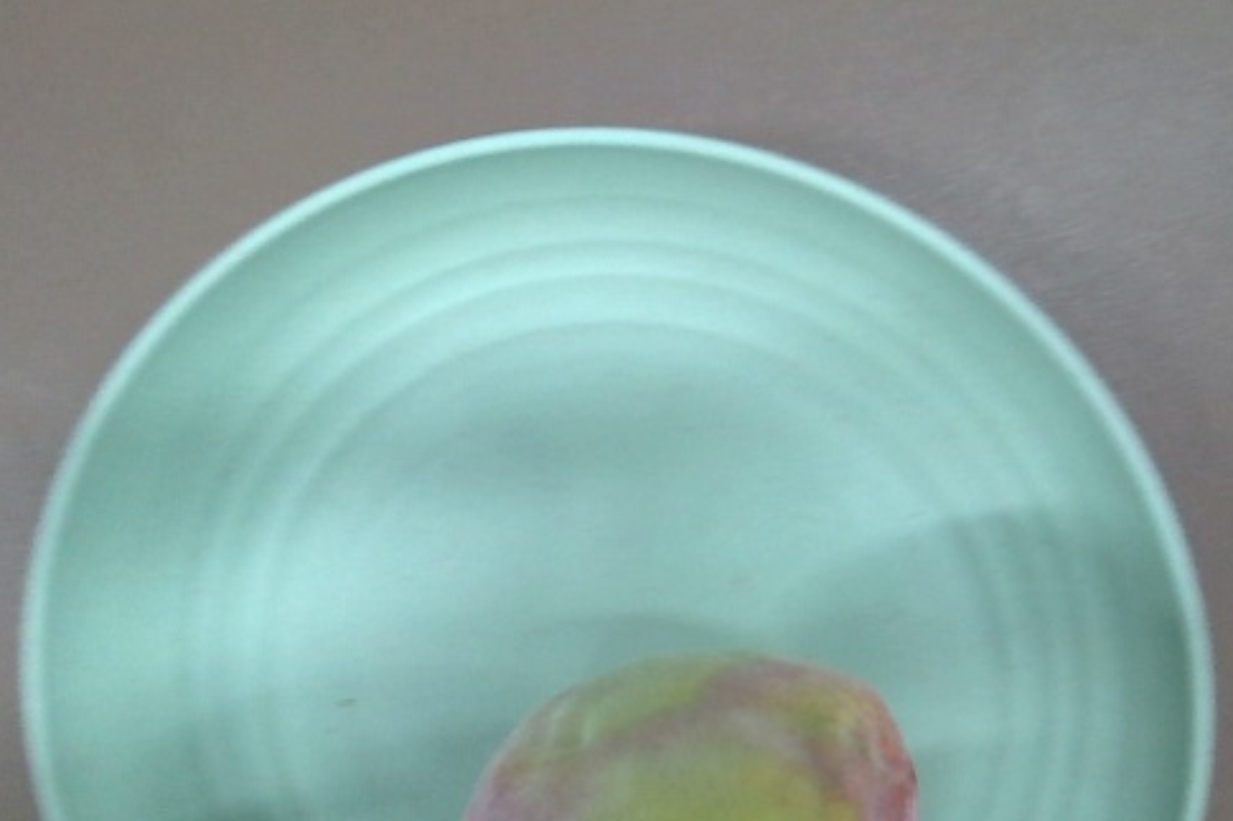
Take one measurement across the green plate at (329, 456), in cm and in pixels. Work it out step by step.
True size: about 21.8 cm
Opposite edges: (24, 614), (1187, 556)
Size in pixels = sqrt((1187 - 24)^2 + (614 - 556)^2) = 1164 px
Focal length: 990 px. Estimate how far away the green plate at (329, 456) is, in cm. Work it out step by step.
Depth = focal length * true size / size in pixels = 990 * 21.8 / 1164 = 18.5 cm
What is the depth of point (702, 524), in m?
0.20
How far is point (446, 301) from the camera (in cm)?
19.1
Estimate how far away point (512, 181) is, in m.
0.18
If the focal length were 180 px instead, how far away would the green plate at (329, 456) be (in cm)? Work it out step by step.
Depth = focal length * true size / size in pixels = 180 * 21.8 / 1164 = 3.4 cm
